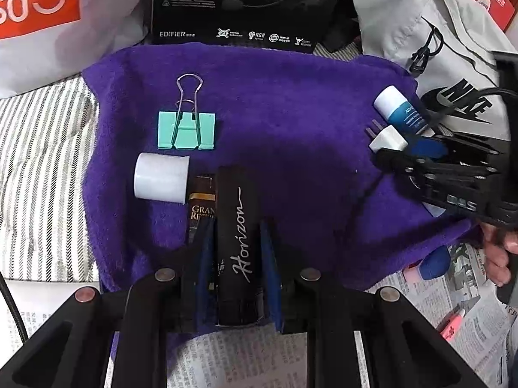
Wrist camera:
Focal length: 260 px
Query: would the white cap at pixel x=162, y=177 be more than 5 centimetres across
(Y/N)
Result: N
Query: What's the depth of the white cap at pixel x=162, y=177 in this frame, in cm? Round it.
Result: 15
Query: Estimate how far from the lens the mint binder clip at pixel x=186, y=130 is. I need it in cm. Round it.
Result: 19
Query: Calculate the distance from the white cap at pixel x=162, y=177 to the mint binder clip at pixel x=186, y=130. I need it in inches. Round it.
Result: 2
